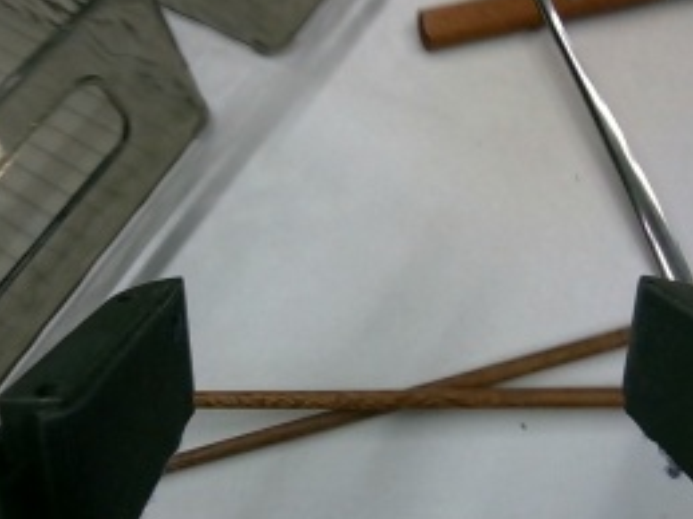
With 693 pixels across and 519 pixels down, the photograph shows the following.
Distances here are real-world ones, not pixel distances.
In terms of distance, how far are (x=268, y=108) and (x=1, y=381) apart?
13.8cm

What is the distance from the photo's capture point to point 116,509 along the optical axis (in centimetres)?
6.7

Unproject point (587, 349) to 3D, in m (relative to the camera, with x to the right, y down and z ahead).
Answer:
(0.078, 0.029, 0.185)

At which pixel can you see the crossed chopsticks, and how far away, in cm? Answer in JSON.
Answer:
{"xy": [405, 397], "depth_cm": 18.4}

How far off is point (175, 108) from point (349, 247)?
0.081m

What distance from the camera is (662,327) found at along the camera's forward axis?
0.279 feet

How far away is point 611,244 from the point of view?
0.654 ft

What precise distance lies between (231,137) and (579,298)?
0.471 feet

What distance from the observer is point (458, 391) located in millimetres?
184

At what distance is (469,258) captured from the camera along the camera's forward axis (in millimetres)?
203

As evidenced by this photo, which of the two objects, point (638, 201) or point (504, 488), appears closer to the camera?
point (504, 488)

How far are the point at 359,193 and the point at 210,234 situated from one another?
0.057 meters

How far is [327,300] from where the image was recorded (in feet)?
0.661

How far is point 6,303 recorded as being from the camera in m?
0.185

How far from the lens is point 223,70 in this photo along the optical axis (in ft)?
0.804

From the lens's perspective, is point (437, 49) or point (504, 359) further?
point (437, 49)

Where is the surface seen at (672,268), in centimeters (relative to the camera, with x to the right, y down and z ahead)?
(11.1, 0.3, 19.3)

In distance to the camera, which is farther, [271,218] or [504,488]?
[271,218]
